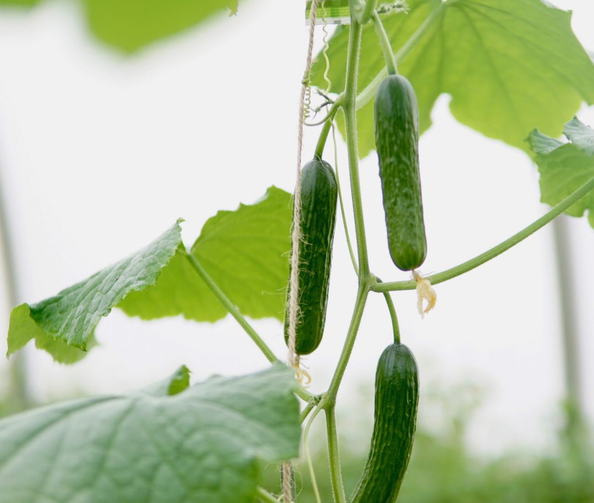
| the cucumber located at [315, 254] compared to the blurry pole located at [568, 320], nearer | the cucumber |
| the green leaf located at [88, 302]/the dark green cucumber located at [400, 169] closer to camera | the dark green cucumber |
| the plant stem located at [352, 146] distance from lens | 66 centimeters |
| the surface at [339, 6] depth estimate | 71 centimeters |
| the surface at [209, 33]/the surface at [62, 192] closer to camera | the surface at [209, 33] |
| the surface at [23, 378] camera distance | 298 centimeters |
| true distance the green leaf located at [88, 302] to the blurry pole located at [568, 320] | 197 centimeters |
